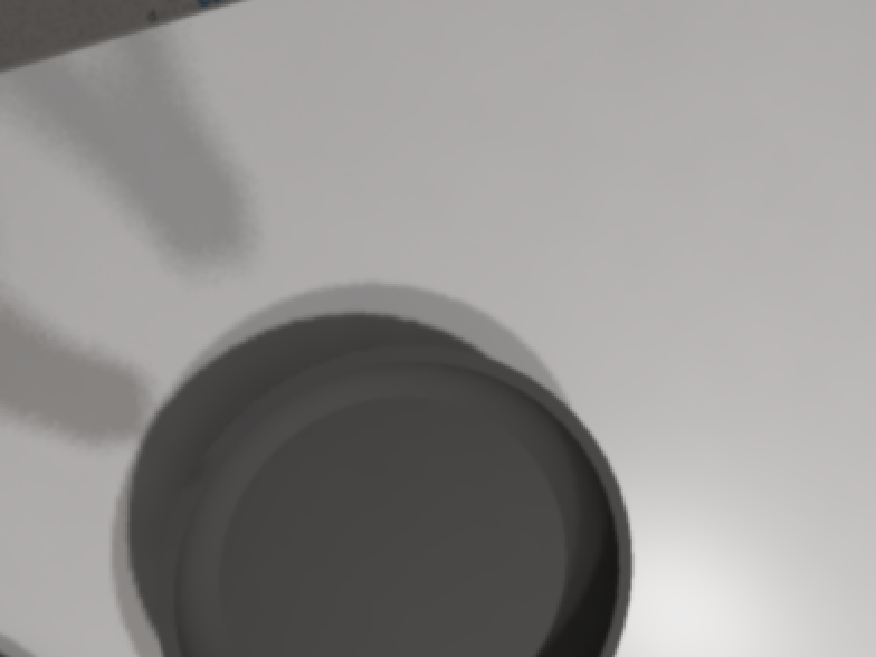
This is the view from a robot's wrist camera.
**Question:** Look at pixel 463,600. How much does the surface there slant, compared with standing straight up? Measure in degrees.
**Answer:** 90 degrees

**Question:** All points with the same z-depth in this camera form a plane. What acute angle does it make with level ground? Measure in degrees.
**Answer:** 14 degrees

